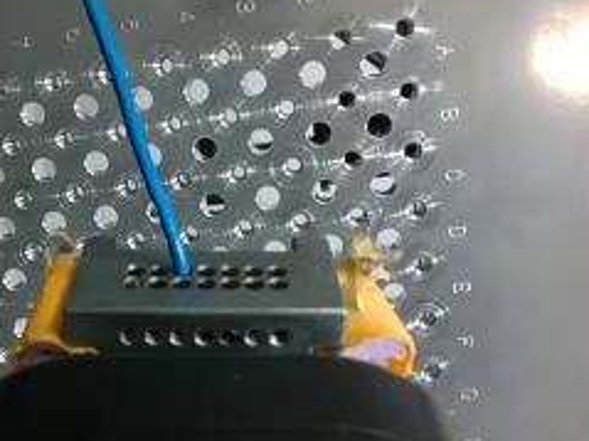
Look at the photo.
distance from camera to the connector at <198, 294>: 4.4 in
3D distance between the surface at <284, 161> and the surface at <284, 415>: 7.3 in
the surface at <284, 161> behind the surface at <378, 439> (depth): 7.2 in
lens-to-surface at <119, 210> distance: 10.4 in
straight-line distance the surface at <378, 439> to the connector at <198, 294>: 1.7 in
range to the surface at <410, 183>: 10.2 in
lens-to-surface at <375, 33> distance: 9.8 in
